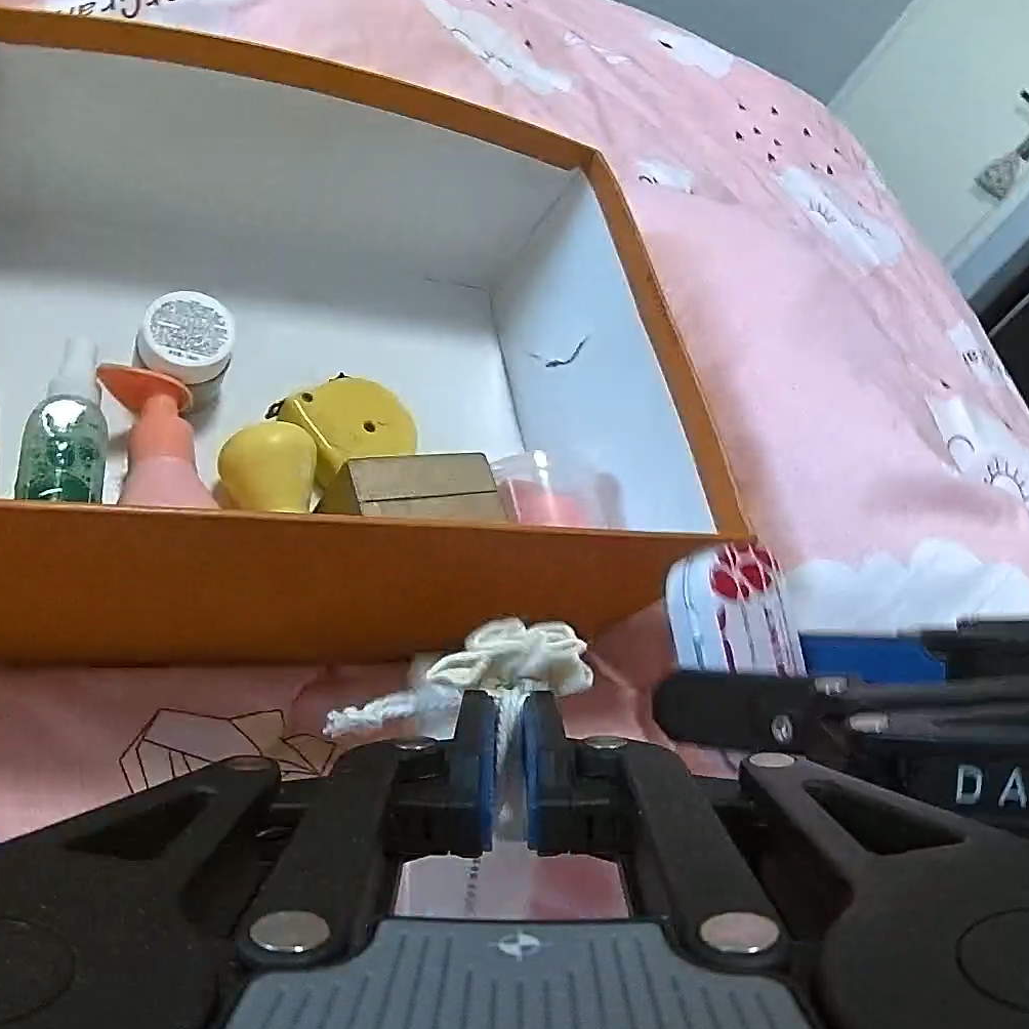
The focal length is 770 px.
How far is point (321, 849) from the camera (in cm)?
7.3
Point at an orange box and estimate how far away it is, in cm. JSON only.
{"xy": [227, 582], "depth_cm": 19.4}
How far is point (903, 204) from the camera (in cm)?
205.2
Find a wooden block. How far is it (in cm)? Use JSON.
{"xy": [424, 487], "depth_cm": 26.8}
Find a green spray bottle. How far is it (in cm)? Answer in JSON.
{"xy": [62, 442], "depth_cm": 21.7}
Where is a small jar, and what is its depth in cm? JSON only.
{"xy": [186, 338], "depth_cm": 27.2}
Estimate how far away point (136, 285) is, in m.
0.30
